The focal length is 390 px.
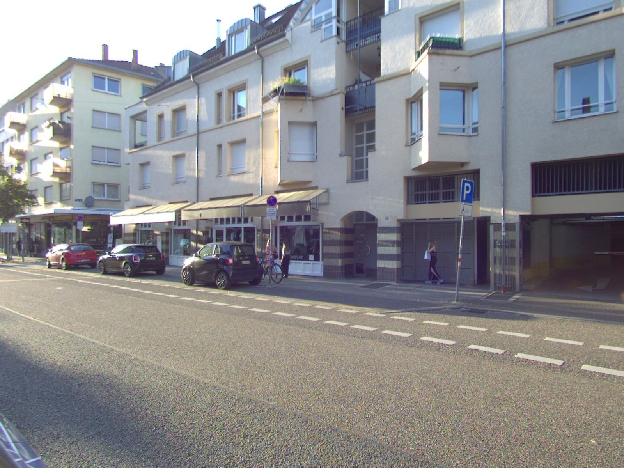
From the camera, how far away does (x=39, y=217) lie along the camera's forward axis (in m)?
34.9

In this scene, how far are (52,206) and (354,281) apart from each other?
32613mm

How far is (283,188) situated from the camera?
57.6 ft

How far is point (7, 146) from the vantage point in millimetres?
44484

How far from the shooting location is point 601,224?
2168 cm

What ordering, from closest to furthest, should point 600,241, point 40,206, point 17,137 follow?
point 600,241
point 40,206
point 17,137

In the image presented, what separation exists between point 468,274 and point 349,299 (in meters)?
5.44

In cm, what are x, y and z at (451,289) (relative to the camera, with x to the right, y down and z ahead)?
(448, 174, 1248)

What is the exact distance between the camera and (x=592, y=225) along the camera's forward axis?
20630 millimetres

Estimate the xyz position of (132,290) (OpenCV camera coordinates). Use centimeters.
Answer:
(-573, 175, 1242)

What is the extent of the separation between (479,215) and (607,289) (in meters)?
4.38

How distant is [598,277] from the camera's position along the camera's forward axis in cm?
1563

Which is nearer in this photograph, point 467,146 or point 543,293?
point 543,293

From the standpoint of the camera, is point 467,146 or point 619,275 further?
point 619,275

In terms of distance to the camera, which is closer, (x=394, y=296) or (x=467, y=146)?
(x=394, y=296)

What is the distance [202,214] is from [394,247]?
9.79m

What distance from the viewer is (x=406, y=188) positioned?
1410 cm

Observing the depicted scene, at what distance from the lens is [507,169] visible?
11.8 m

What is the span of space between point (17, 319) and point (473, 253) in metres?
13.0

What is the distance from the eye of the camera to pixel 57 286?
1321 cm

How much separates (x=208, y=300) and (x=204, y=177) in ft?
39.5

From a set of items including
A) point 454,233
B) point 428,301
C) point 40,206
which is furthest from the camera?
point 40,206

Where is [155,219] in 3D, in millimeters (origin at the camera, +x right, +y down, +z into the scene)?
(-8780, -780, 21842)
